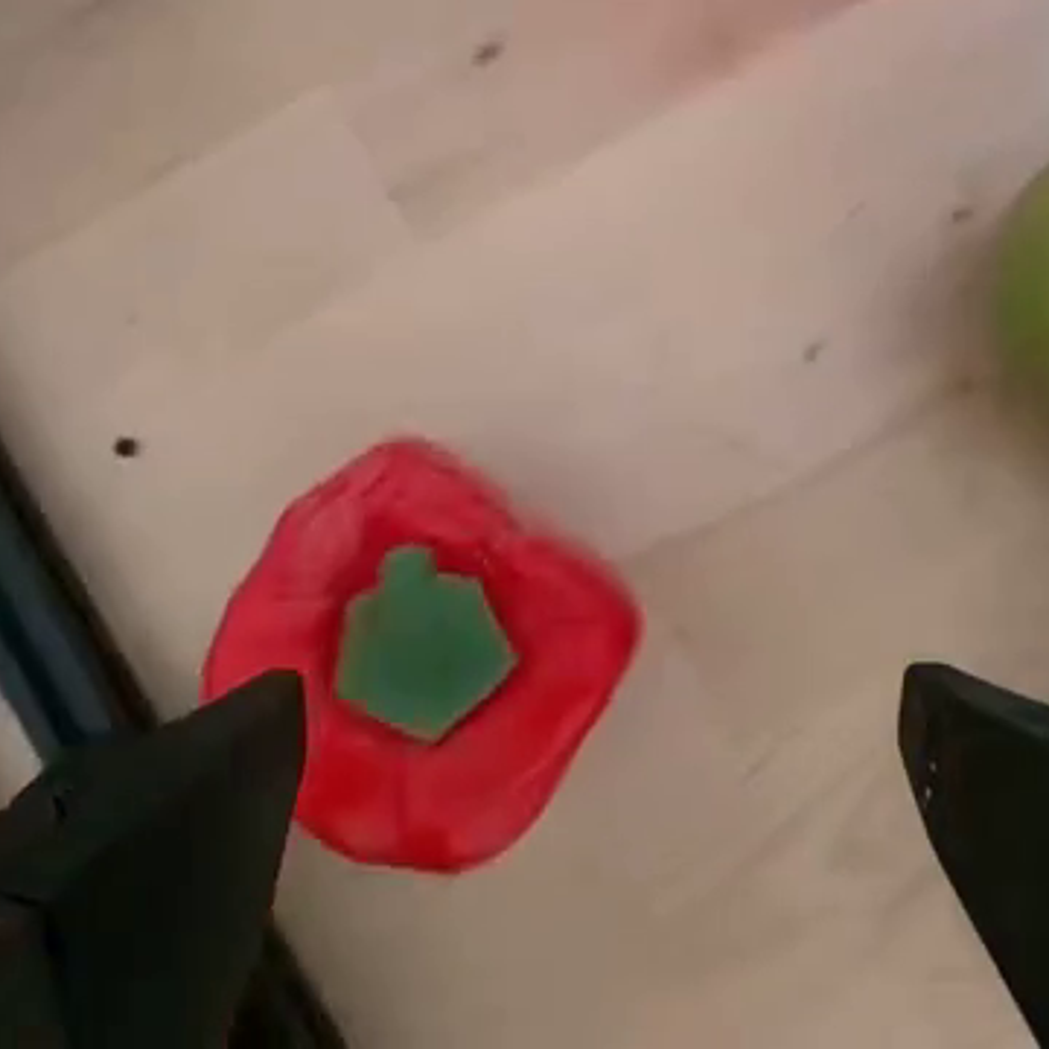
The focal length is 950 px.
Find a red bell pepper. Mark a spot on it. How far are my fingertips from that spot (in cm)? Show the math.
Where the fingertips would meet: pixel (602, 701), depth ≈ 11.0 cm
Red bell pepper: pixel (421, 686), depth ≈ 15.0 cm
Ahead = object depth - fingertip depth = 15.0 - 11.0 = 4.0 cm
Right of the fingertips ≈ -2.5 cm
Down from the fingertips ≈ 0.5 cm
Total distance = sqrt(ahead^2 + right^2 + down^2) = sqrt(4.0^2 + (-2.5)^2 + 0.5^2) = 4.7 cm
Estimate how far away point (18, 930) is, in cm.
5.6
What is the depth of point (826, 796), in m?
0.23
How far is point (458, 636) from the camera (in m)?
0.15
